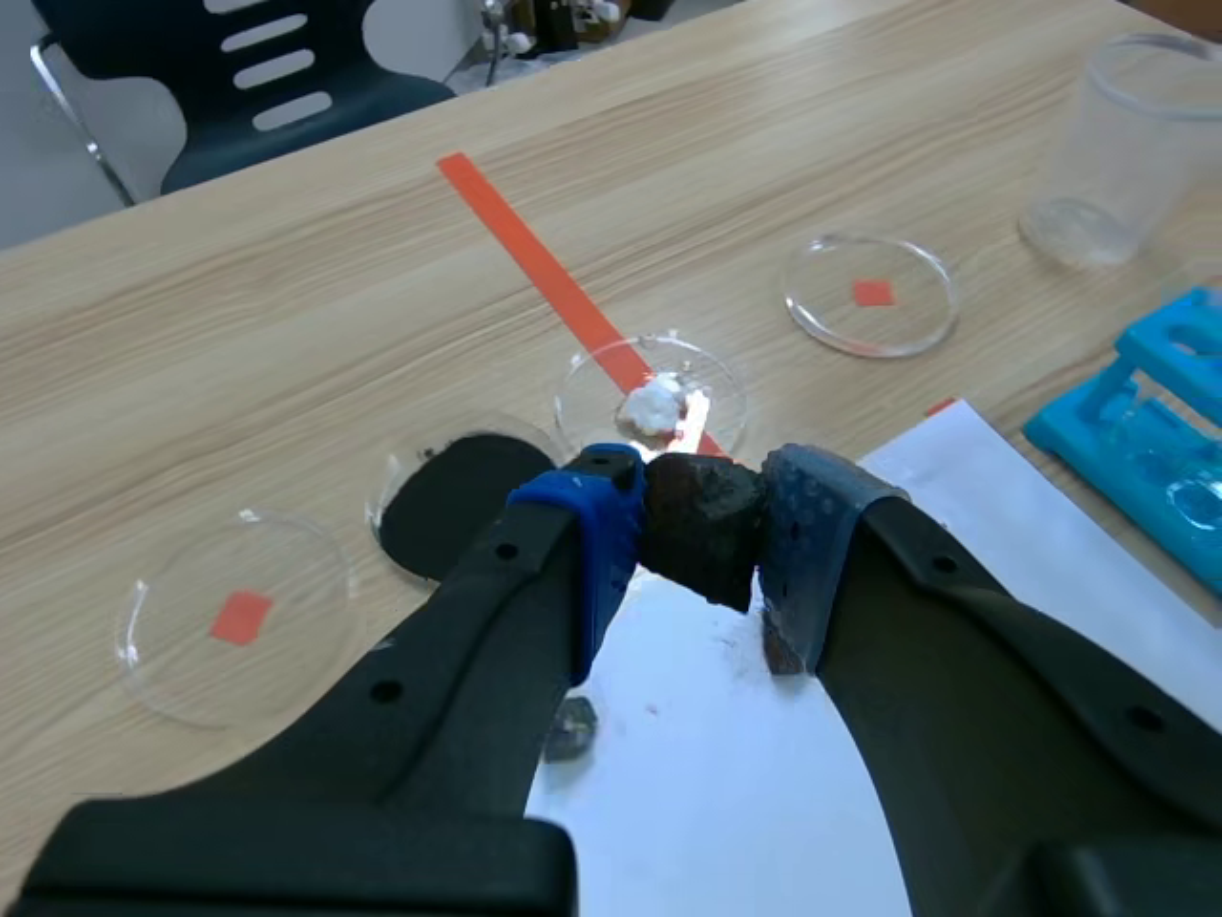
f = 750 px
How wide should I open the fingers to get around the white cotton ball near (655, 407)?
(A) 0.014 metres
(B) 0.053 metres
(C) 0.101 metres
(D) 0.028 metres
D

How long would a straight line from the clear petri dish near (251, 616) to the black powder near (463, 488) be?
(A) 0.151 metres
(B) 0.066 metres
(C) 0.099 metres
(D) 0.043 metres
C

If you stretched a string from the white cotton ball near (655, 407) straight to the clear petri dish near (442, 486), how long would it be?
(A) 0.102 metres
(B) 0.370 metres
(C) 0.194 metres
A

